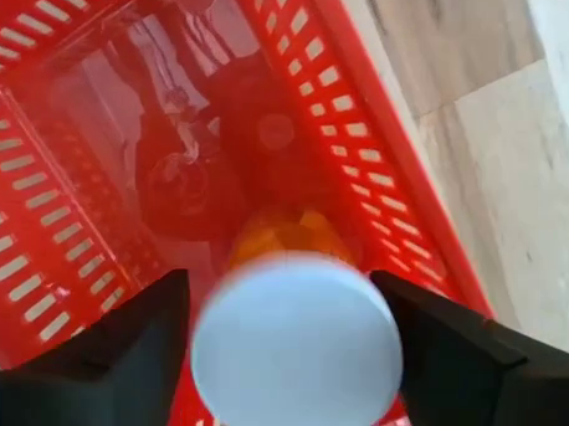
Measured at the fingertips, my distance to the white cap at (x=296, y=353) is 26mm.
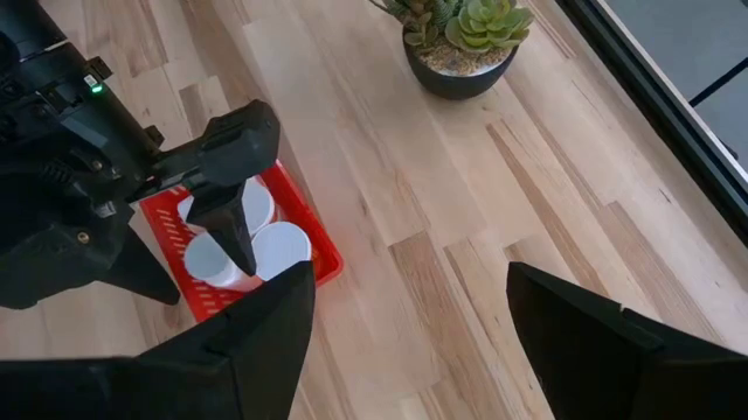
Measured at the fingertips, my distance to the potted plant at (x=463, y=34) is 265mm.
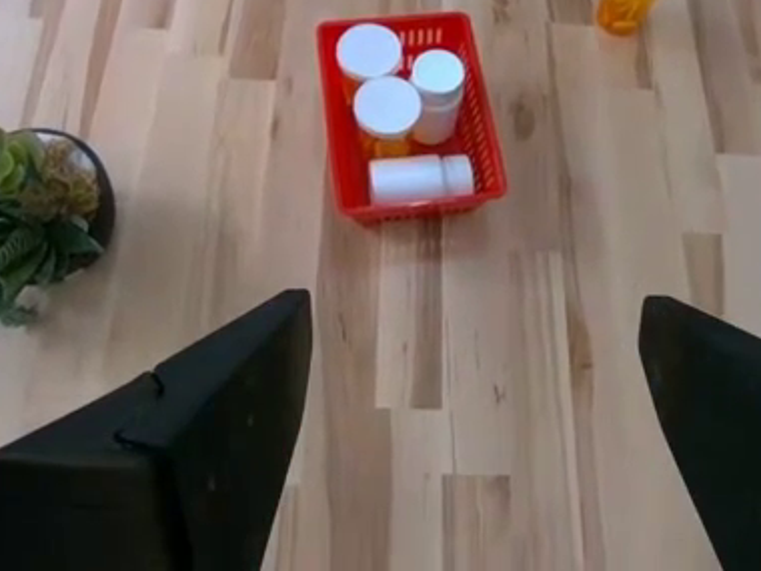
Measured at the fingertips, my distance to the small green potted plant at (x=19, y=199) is 340mm.
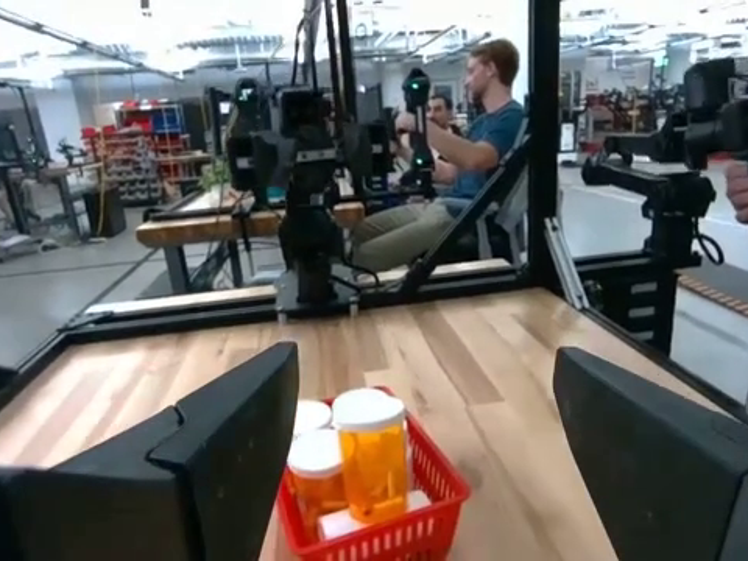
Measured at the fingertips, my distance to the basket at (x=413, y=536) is 240mm.
